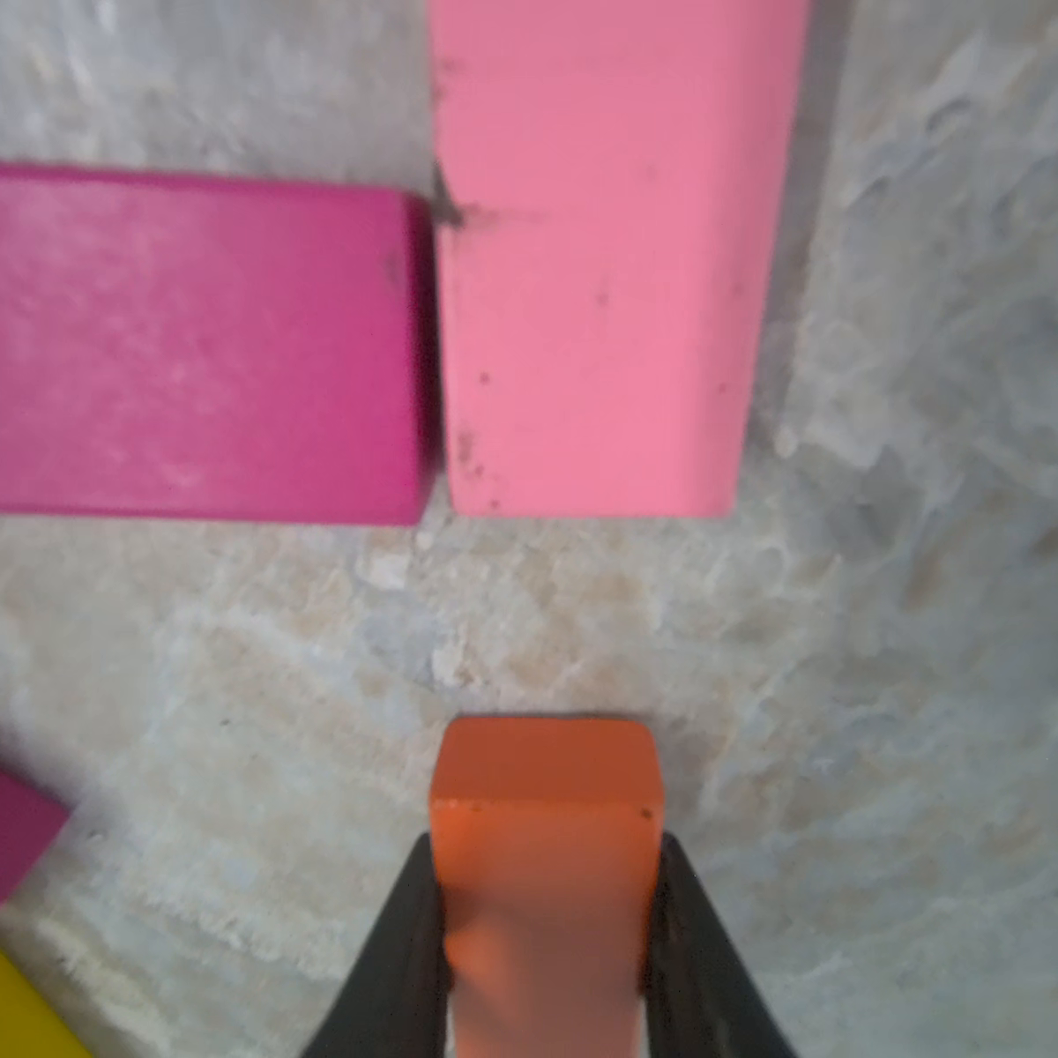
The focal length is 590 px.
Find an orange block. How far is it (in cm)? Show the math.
Position in the image: (543, 791)
Endpoints: (441, 887), (653, 887)
Apparent span = 653 - 441 = 212 px
Real span: about 2.9 cm
Distance from the camera = focal length * real span / apparent span = 590 * 2.9 / 212 = 8.1 cm
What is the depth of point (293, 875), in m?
0.10
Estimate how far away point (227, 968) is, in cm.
11.4
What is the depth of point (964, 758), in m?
0.10
